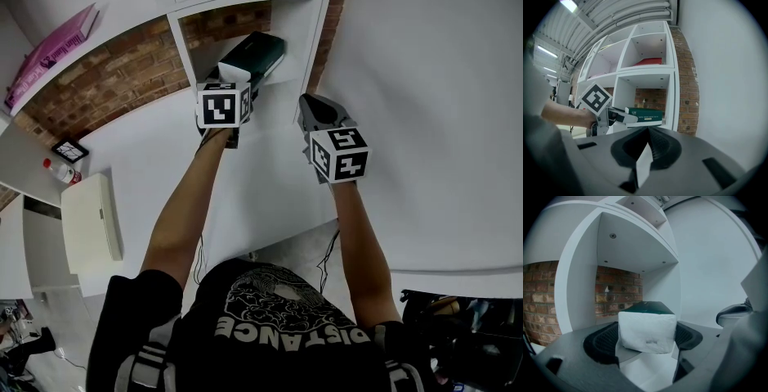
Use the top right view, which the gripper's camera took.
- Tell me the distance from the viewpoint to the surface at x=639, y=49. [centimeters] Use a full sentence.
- The estimated depth of the surface at x=639, y=49 from the camera is 42.3 centimeters.
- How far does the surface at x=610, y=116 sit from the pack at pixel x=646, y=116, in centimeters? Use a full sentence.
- From the pack at pixel x=646, y=116 to the surface at x=610, y=116 it is 13.3 centimeters.
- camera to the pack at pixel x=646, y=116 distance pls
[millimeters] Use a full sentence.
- The depth of the pack at pixel x=646, y=116 is 229 millimeters.
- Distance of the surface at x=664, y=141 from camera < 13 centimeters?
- Yes
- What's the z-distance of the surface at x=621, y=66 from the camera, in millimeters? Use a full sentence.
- The surface at x=621, y=66 sits 288 millimeters from the camera.
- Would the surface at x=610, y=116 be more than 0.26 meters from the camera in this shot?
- No
